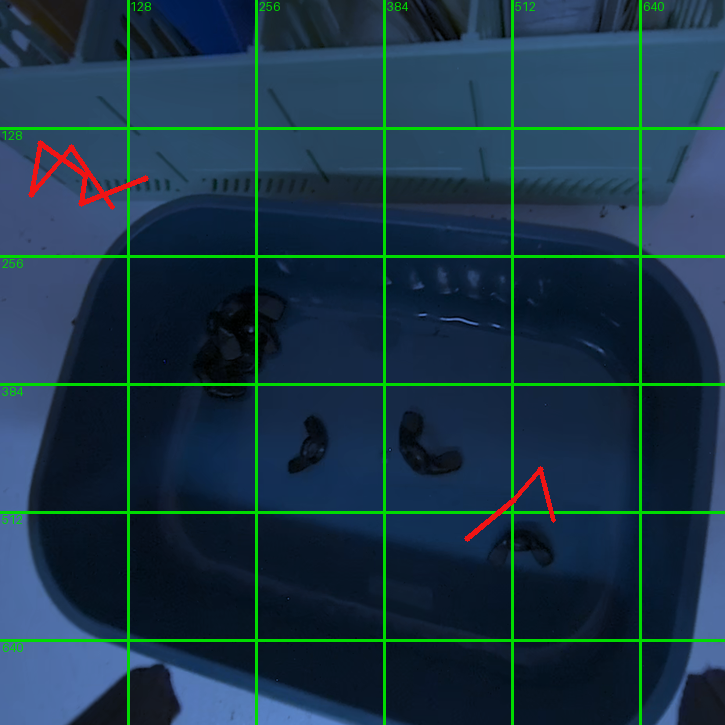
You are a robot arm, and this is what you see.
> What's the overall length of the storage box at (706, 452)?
24.5 cm
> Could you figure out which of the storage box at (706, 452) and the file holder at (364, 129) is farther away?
the file holder
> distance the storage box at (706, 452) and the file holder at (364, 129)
18.2 cm
